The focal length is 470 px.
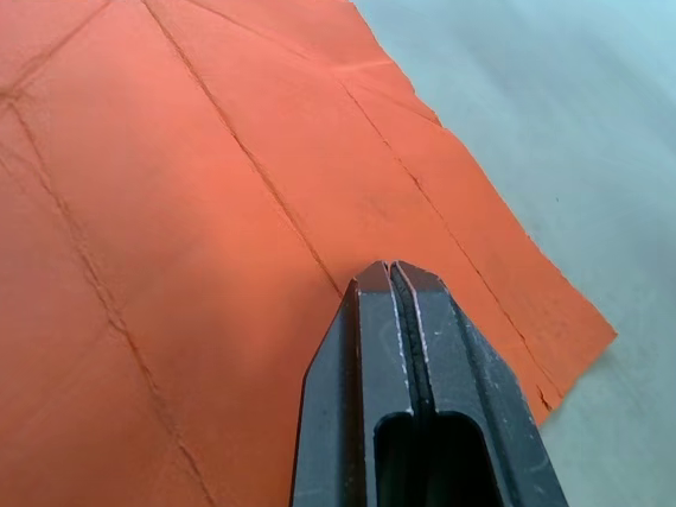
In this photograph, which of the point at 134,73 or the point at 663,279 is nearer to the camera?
the point at 134,73

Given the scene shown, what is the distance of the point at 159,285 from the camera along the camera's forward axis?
0.289ft

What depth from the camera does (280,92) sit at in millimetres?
123

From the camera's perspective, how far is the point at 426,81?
15.6 centimetres

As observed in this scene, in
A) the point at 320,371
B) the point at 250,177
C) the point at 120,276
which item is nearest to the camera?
the point at 320,371

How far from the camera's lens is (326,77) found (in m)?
0.133

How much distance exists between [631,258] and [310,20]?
0.409 ft

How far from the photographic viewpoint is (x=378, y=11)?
0.559 feet

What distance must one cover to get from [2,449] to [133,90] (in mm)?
74

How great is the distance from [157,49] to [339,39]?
0.181ft

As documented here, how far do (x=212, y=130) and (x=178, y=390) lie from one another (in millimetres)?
60

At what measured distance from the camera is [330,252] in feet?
0.340

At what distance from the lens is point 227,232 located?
9.8 centimetres

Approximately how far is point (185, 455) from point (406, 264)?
0.166 feet

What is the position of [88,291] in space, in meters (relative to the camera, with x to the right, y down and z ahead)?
(-0.044, 0.007, 0.084)

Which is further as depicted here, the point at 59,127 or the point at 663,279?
the point at 663,279

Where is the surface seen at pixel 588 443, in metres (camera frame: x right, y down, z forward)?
(0.056, 0.042, 0.102)

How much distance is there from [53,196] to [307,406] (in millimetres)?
65

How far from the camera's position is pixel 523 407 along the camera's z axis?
6.1 centimetres

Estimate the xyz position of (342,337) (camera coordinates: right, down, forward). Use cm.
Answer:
(0.1, 1.3, 7.1)

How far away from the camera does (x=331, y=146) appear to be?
12.0cm

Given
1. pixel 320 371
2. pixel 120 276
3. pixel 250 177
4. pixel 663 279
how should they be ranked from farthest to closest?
1. pixel 663 279
2. pixel 250 177
3. pixel 120 276
4. pixel 320 371

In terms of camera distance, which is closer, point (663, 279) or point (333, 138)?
point (333, 138)
